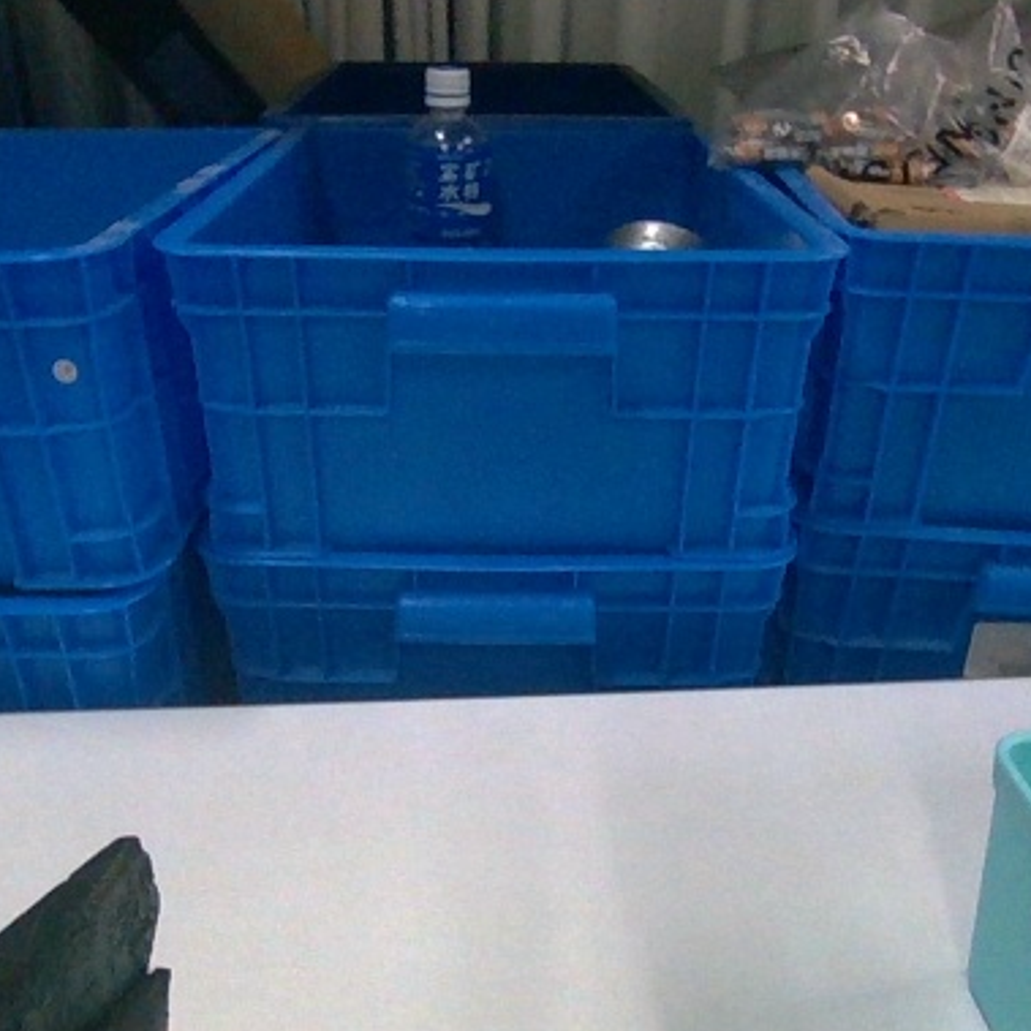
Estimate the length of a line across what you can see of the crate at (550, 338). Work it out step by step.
Real size: about 28.9 cm
Opposite edges: (194, 338), (812, 338)
Apparent size = 812 - 194 = 618 px
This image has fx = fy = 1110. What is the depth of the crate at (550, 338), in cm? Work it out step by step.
Depth = focal length * real size / apparent size = 1110 * 28.9 / 618 = 51.9 cm
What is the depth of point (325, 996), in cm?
39.9
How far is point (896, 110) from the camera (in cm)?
71.8
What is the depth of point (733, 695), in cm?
55.6
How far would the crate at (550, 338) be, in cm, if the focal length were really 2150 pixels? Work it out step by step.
Depth = focal length * real size / apparent size = 2150 * 28.9 / 618 = 100.5 cm
